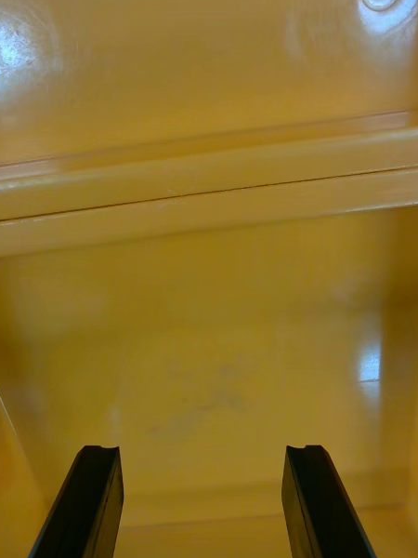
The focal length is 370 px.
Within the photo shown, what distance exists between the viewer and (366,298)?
23.8 cm

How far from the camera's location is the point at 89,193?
5.81 inches

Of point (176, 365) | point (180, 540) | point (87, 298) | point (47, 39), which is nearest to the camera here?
point (47, 39)

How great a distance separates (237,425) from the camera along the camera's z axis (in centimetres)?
27.5

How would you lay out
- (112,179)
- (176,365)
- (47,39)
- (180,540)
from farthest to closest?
1. (180,540)
2. (176,365)
3. (47,39)
4. (112,179)

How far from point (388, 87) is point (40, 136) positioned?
18.8 centimetres

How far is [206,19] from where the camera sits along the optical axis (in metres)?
0.179

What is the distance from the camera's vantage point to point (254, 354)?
0.252 meters

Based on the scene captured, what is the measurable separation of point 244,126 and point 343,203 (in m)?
0.076

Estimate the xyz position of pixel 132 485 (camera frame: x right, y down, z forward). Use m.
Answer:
(-0.062, 0.168, 0.296)

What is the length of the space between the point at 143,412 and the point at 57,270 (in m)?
0.121

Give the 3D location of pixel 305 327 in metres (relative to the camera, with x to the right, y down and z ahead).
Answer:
(0.064, 0.032, 0.245)

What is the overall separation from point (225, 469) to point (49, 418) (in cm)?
14.1

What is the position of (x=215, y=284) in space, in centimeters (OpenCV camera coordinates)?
(0.4, 0.3, 23.2)

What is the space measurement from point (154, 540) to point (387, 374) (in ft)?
0.768

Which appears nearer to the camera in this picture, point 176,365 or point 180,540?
point 176,365

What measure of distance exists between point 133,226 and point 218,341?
12.1cm

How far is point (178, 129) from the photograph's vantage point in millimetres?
197

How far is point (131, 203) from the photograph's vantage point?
0.491 ft

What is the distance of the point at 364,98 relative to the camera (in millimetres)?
195

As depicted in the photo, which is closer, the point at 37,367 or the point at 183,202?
the point at 183,202

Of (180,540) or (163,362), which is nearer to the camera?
(163,362)

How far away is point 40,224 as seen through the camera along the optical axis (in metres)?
0.150
